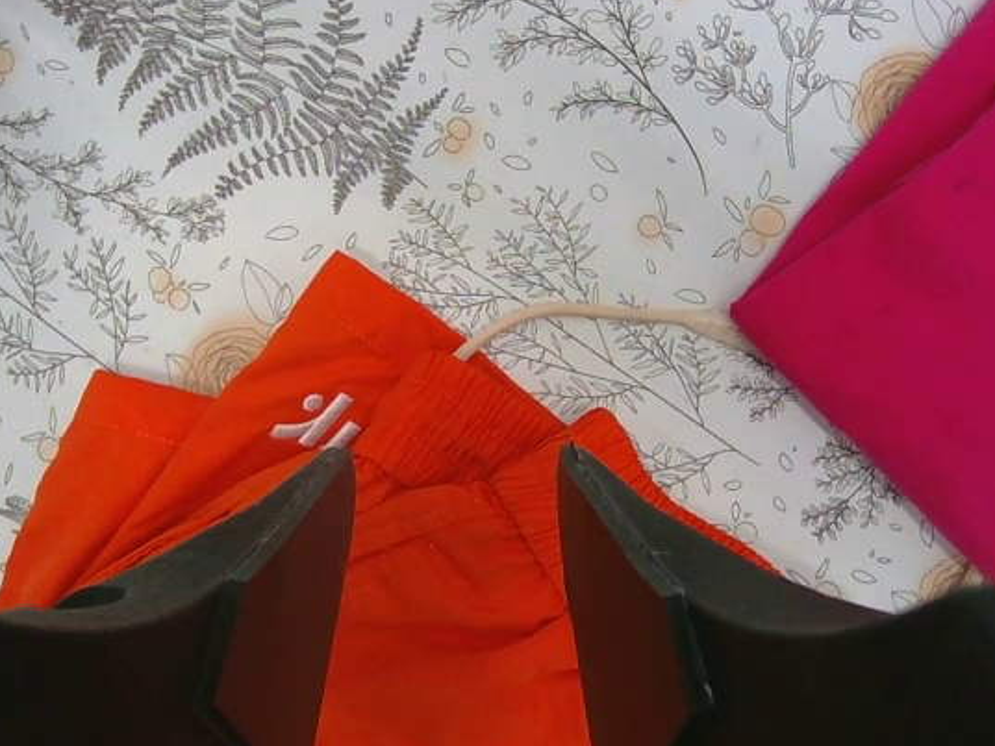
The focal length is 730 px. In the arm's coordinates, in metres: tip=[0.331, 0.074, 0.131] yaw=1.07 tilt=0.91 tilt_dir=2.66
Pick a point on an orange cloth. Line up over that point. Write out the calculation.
Orange cloth: at (453, 700)
Where the gripper would land: (466, 439)
Gap right in the picture ≈ -0.004 m
Gap up in the picture ≈ -0.082 m
Picture right, in the arm's axes = (cos(yaw), sin(yaw)) = (cos(1.07), sin(1.07)) = (0.480, 0.877)
Picture up, in the arm's axes = (-sin(yaw), cos(yaw)) = (-0.877, 0.480)
Move = gap right · picture right + gap up · picture up = -0.004 · (0.480, 0.877) + (-0.082) · (-0.877, 0.480) = (0.070, -0.043) m
New position = tip + move = (0.331, 0.074) + (0.070, -0.043) = (0.401, 0.031) m
Distance to move = √(0.070² + (-0.043)²) = 0.082 m
Lined up already (within 0.02 m)? 0.082 ≥ 0.02, so no
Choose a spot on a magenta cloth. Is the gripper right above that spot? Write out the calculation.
Magenta cloth: at (901, 306)
Where the gripper would land: (466, 439)
Gap right in the picture ≈ 0.144 m
Gap up in the picture ≈ 0.045 m
Picture right, in the arm's axes = (cos(yaw), sin(yaw)) = (cos(1.07), sin(1.07)) = (0.480, 0.877)
Picture up, in the arm's axes = (-sin(yaw), cos(yaw)) = (-0.877, 0.480)
Move = gap right · picture right + gap up · picture up = 0.144 · (0.480, 0.877) + 0.045 · (-0.877, 0.480) = (0.030, 0.148) m
New position = tip + move = (0.331, 0.074) + (0.030, 0.148) = (0.361, 0.222) m
Distance to move = √(0.030² + 0.148²) = 0.151 m
Lined up (within 0.02 m)? 0.151 ≥ 0.02, so no
